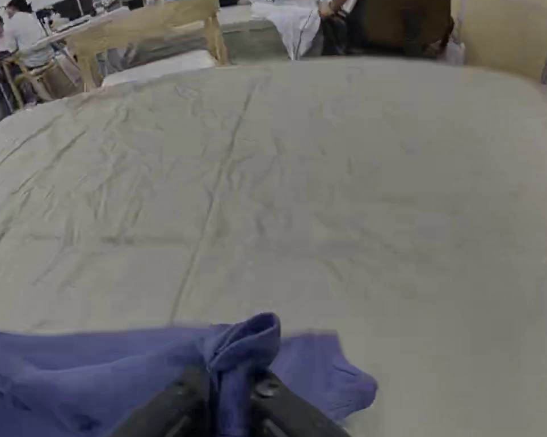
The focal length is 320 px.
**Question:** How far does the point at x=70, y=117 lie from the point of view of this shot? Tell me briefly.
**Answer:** 76.1 cm from the camera.

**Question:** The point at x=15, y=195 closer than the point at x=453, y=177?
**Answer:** no

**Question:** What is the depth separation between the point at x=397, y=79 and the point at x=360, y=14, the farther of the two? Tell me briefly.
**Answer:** Just about 39.2 cm.

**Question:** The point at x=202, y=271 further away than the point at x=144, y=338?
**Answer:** yes

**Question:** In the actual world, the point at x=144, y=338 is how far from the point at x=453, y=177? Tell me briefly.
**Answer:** My estimate is 43.5 cm.

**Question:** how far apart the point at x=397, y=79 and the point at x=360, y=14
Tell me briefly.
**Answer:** ~61.9 cm

